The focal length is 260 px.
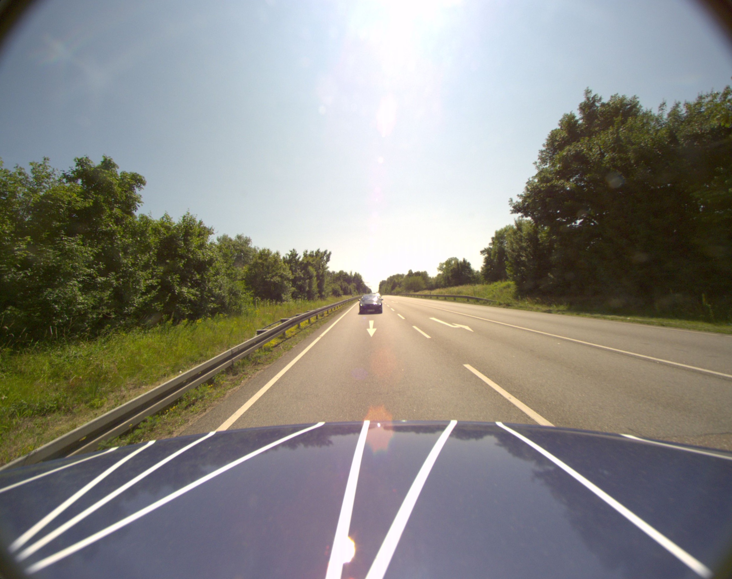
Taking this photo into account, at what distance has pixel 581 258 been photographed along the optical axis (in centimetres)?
1660

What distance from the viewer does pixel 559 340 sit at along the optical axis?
774 cm

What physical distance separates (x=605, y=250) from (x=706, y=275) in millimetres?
3936

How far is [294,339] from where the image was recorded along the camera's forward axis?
30.5 feet

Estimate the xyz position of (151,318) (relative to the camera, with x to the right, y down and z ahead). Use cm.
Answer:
(-683, 82, 812)

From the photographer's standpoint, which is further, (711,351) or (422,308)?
(422,308)

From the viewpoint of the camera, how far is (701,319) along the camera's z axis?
964cm

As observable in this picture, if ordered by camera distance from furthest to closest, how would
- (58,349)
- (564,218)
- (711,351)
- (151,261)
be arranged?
(564,218)
(151,261)
(711,351)
(58,349)

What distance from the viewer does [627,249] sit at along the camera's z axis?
12744mm

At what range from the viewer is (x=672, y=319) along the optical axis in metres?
10.3

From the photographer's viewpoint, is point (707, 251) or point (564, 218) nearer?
point (707, 251)

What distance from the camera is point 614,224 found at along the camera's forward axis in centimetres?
1323

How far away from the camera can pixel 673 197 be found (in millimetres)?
11413

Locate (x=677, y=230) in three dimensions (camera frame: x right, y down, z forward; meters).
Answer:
(13.67, -2.73, 11.33)

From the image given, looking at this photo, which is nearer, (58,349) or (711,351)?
(58,349)

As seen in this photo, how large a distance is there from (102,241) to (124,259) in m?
0.67

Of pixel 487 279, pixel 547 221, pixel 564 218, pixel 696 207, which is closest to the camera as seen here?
pixel 696 207

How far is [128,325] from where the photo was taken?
23.5 feet

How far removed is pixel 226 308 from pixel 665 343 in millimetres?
15542

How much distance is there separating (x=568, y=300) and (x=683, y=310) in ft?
20.0

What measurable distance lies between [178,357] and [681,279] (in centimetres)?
1983

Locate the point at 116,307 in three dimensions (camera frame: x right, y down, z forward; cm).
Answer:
(-715, 42, 734)

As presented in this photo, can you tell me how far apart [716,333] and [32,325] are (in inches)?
669
